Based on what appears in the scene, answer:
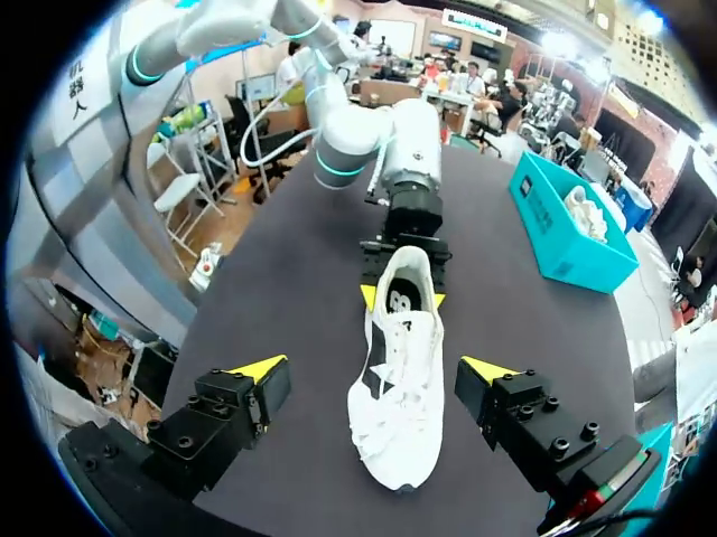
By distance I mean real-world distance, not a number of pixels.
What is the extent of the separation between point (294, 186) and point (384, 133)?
0.300 m

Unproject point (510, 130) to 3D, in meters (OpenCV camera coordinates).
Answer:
(2.964, -3.157, 3.788)

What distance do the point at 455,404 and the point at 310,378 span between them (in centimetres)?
20.2

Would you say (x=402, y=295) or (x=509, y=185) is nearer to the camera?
(x=402, y=295)

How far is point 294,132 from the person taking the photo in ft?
4.497

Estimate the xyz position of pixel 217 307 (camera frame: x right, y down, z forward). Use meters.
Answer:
(-0.264, 0.054, 0.335)

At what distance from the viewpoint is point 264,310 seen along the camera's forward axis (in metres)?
0.341

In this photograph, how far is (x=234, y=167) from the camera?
1.761m

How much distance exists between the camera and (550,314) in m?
0.368

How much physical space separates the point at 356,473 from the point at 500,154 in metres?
3.523

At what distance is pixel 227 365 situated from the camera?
282mm

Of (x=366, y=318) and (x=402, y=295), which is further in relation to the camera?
(x=366, y=318)

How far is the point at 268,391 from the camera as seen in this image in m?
0.082

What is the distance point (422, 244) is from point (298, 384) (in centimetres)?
25.5

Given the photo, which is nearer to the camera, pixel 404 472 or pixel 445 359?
pixel 404 472

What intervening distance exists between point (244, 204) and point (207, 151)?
27.80 inches

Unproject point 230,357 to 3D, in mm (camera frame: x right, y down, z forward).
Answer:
(-214, 123, 290)

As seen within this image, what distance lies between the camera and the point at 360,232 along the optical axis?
453mm

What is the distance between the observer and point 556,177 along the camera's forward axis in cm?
54.5

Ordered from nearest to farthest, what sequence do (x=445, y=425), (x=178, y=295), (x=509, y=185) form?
(x=445, y=425), (x=178, y=295), (x=509, y=185)

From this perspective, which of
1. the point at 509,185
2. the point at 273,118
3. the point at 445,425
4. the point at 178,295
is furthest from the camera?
the point at 273,118

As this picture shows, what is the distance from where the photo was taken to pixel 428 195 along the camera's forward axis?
0.280 m

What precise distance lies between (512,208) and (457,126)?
2335 mm
